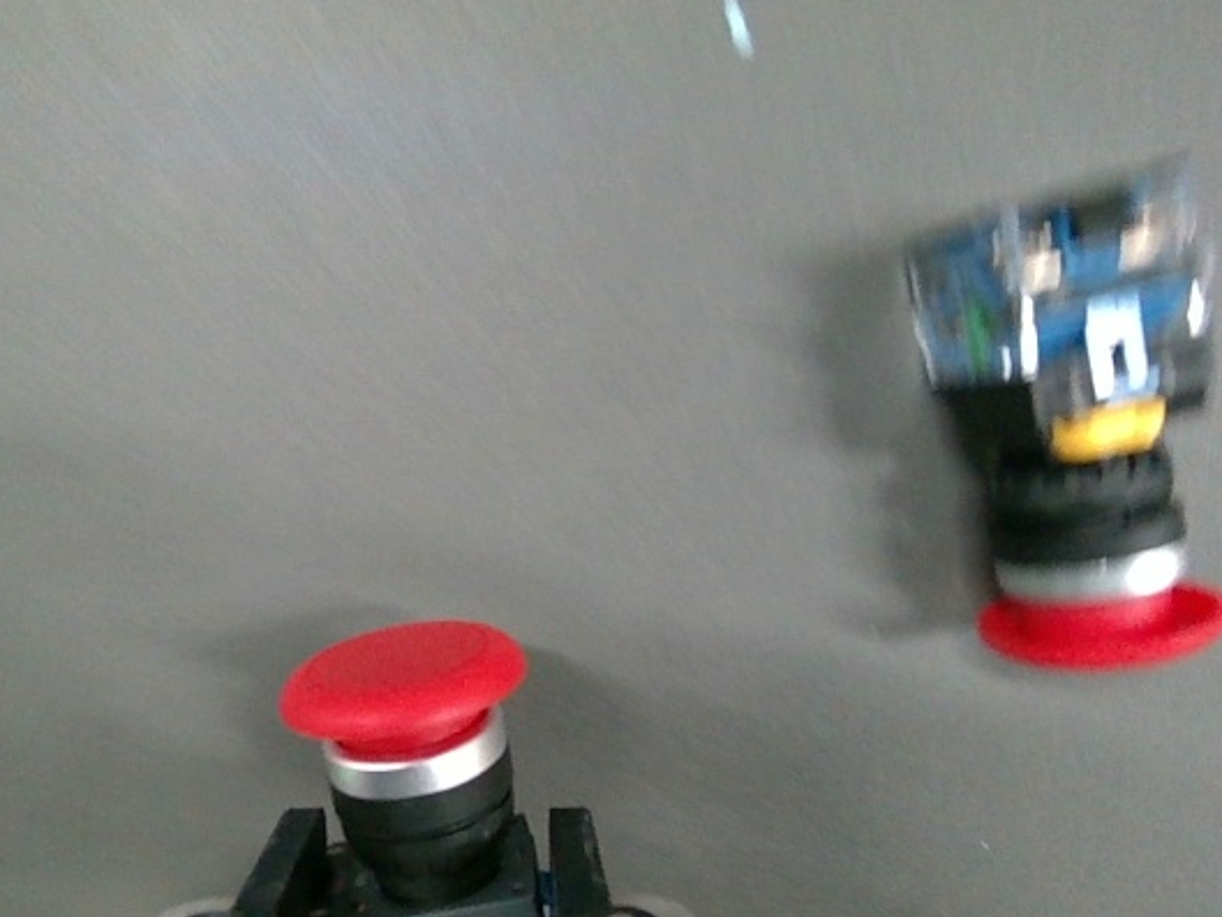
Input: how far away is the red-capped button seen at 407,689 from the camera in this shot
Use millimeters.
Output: 139
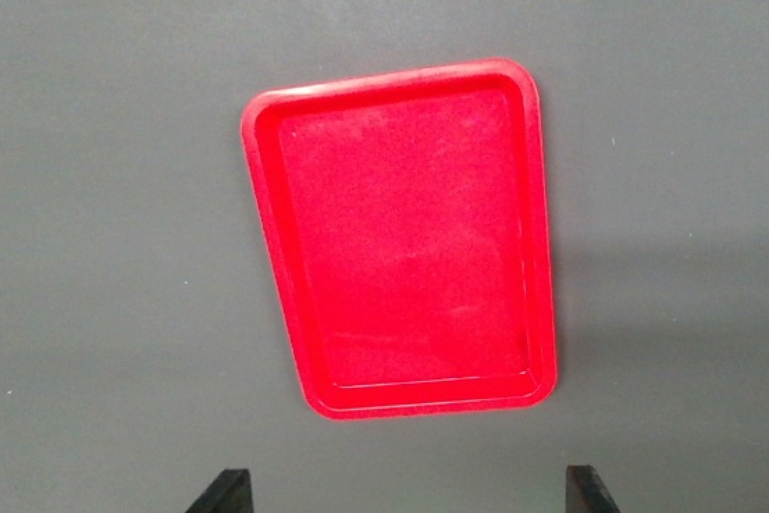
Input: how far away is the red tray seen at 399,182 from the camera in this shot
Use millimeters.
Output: 511
